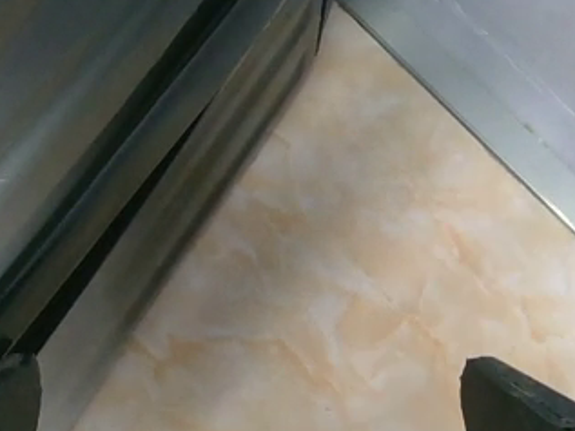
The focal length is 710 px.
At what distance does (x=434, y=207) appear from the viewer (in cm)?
29.3

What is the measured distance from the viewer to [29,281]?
13.6cm

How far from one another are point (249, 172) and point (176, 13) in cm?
15.2

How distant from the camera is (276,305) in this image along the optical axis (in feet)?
0.90

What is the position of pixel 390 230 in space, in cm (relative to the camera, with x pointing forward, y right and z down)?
(28.8, 4.1, 0.7)

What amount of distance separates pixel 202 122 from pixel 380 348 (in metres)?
0.12

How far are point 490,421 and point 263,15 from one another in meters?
0.11

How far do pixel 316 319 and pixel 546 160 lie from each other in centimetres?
12.5

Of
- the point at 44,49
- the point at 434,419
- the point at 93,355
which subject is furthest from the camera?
the point at 434,419

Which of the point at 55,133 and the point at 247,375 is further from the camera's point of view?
the point at 247,375

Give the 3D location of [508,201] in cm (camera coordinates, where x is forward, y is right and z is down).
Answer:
(29.5, 9.1, -0.5)

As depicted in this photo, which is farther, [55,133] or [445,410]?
[445,410]

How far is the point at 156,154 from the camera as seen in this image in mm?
159

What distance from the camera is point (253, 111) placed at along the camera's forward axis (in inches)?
9.99

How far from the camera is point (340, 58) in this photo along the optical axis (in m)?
0.33

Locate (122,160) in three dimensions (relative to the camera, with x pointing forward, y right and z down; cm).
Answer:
(14.8, -3.4, -1.1)

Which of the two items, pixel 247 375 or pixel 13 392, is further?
pixel 247 375

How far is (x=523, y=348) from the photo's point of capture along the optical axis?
0.879ft

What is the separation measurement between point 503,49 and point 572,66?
0.04 metres

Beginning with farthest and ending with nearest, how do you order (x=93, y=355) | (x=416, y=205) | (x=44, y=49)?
(x=416, y=205) → (x=93, y=355) → (x=44, y=49)

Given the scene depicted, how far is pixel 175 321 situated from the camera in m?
0.27

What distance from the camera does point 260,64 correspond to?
0.23 m

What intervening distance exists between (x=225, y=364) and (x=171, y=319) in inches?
1.09
